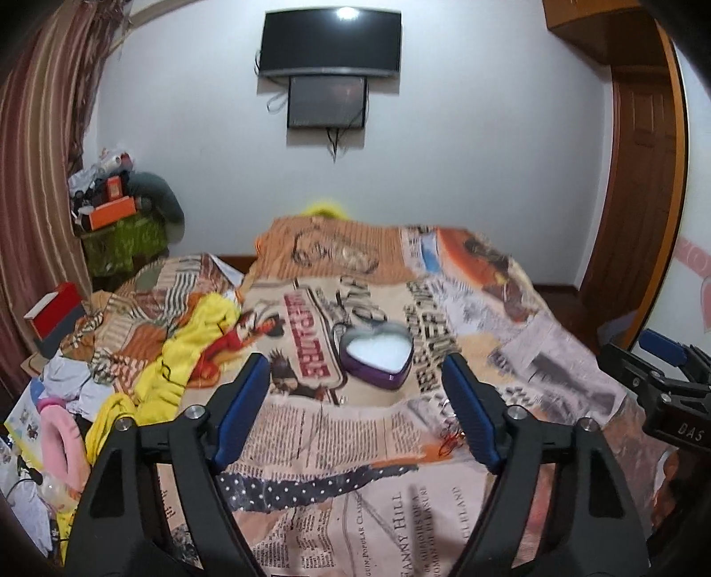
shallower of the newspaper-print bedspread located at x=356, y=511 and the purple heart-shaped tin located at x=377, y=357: newspaper-print bedspread
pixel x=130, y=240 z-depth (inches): 42.2
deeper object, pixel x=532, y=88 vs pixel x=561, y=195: pixel x=561, y=195
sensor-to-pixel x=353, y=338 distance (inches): 14.9
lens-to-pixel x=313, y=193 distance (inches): 56.7
